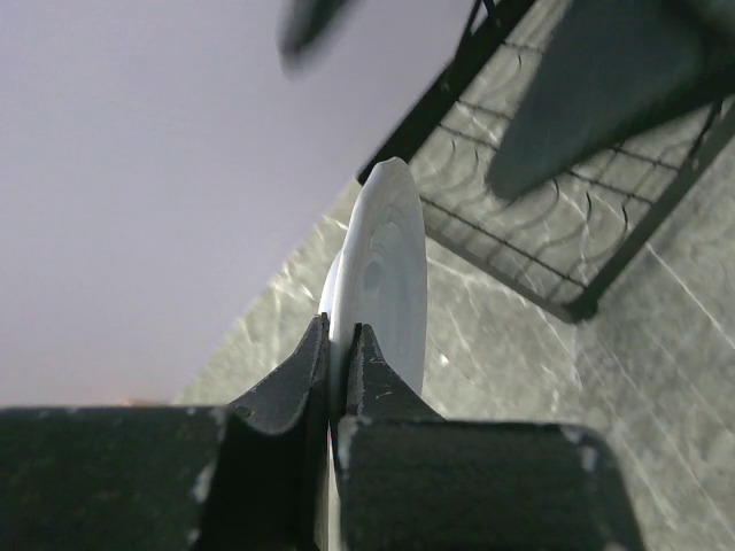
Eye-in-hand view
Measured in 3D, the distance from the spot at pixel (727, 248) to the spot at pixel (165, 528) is 447 millimeters.
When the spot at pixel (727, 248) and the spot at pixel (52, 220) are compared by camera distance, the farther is the spot at pixel (52, 220).
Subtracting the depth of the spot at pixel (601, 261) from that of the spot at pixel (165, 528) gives -376 millimeters.
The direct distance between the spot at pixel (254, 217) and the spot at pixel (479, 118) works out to 305 millimeters.
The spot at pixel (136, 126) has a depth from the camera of 459 millimeters.
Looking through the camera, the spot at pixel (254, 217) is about 587 millimeters away.
